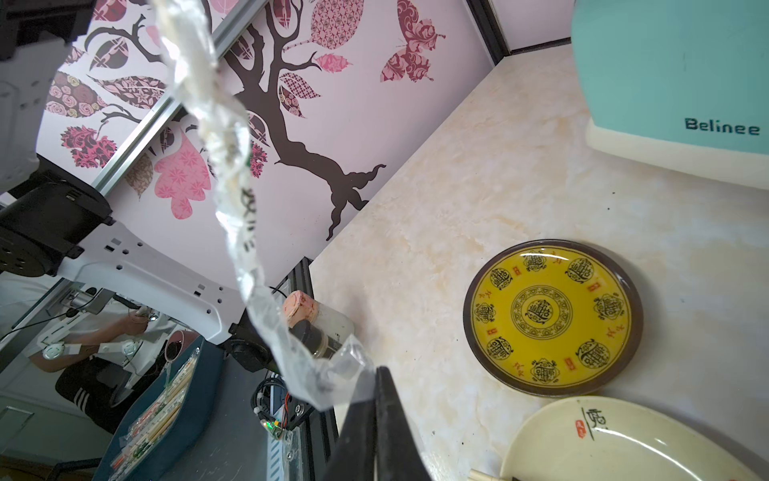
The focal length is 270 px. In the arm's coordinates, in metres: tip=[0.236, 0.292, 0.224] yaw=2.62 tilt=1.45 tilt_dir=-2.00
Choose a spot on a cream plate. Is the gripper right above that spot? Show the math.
Cream plate: at (594, 438)
Going straight down, the gripper lands: below the picture
Gap right in the picture ≈ 0.045 m
Gap up in the picture ≈ 0.032 m
Picture right, in the arm's axes = (cos(yaw), sin(yaw)) = (cos(2.62), sin(2.62)) = (-0.867, 0.498)
Picture up, in the arm's axes = (-sin(yaw), cos(yaw)) = (-0.498, -0.867)
Move = gap right × picture right + gap up × picture up = 0.045 × (-0.867, 0.498) + 0.032 × (-0.498, -0.867) = (-0.055, -0.005) m
Target = tip + move = (0.236, 0.292) + (-0.055, -0.005) = (0.181, 0.287) m
Distance to move = √((-0.055)² + (-0.005)²) = 0.055 m
Lined up (within 0.02 m)? 0.055 ≥ 0.02, so no
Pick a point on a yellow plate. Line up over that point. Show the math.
Yellow plate: at (554, 313)
Going straight down, the gripper lands: below the picture
Gap right in the picture ≈ 0.066 m
Gap up in the picture ≈ 0.124 m
Picture right, in the arm's axes = (cos(yaw), sin(yaw)) = (cos(2.62), sin(2.62)) = (-0.867, 0.498)
Picture up, in the arm's axes = (-sin(yaw), cos(yaw)) = (-0.498, -0.867)
Move = gap right × picture right + gap up × picture up = 0.066 × (-0.867, 0.498) + 0.124 × (-0.498, -0.867) = (-0.119, -0.075) m
Target = tip + move = (0.236, 0.292) + (-0.119, -0.075) = (0.117, 0.217) m
Distance to move = √((-0.119)² + (-0.075)²) = 0.141 m
Lined up before the move (within 0.02 m)? 0.141 ≥ 0.02, so no
